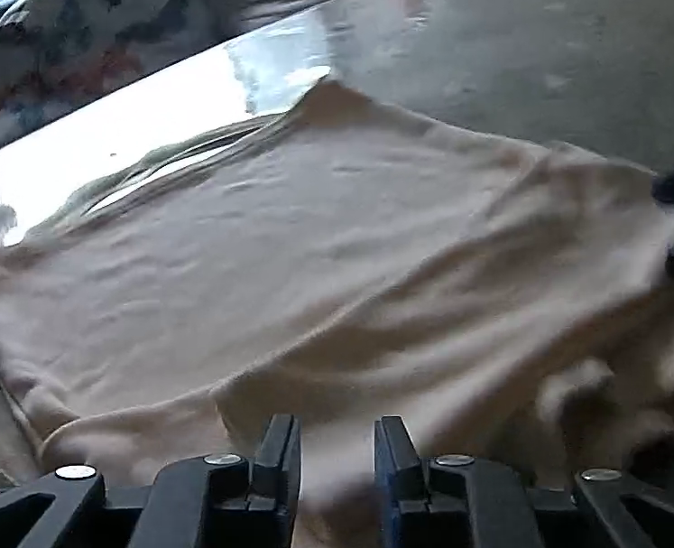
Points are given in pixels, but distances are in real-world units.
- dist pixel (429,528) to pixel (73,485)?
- About 56 millimeters apart.
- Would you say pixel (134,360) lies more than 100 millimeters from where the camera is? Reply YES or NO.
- YES.
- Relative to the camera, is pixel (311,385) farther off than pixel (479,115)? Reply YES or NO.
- NO.
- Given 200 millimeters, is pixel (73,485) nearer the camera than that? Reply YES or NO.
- YES.
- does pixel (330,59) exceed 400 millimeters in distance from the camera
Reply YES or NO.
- YES.
